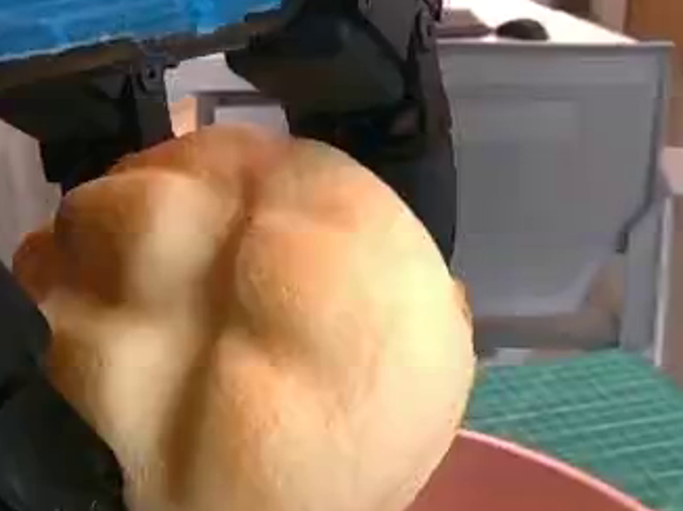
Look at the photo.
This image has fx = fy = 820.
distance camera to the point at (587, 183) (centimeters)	104.0
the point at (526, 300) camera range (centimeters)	109.7
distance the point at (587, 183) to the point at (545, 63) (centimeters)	16.5
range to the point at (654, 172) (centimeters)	105.1
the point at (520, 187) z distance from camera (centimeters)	102.0
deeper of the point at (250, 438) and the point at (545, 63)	point at (545, 63)
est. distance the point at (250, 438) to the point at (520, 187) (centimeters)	95.7
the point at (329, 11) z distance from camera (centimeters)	12.4
